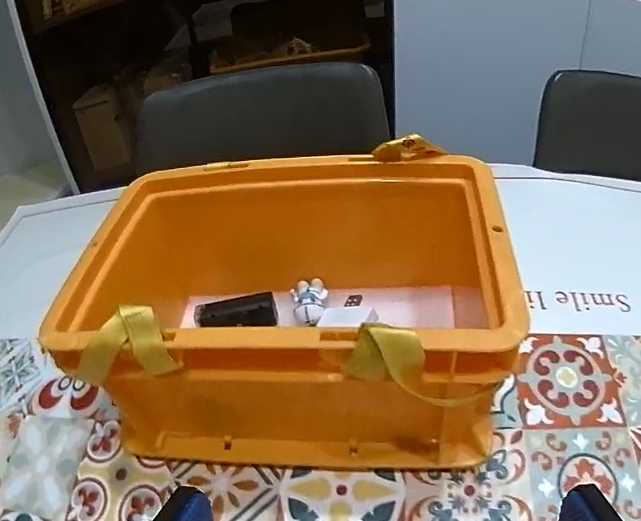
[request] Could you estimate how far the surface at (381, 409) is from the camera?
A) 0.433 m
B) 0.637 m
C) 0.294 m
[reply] C
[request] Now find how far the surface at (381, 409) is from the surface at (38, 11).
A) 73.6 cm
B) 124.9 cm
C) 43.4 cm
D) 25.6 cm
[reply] B
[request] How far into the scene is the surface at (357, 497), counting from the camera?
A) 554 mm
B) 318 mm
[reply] B
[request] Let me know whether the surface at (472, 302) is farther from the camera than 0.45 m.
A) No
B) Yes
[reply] A
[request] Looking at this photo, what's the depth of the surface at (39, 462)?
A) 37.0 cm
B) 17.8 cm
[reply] A
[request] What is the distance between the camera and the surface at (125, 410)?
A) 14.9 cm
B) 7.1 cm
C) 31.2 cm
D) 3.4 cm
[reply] C
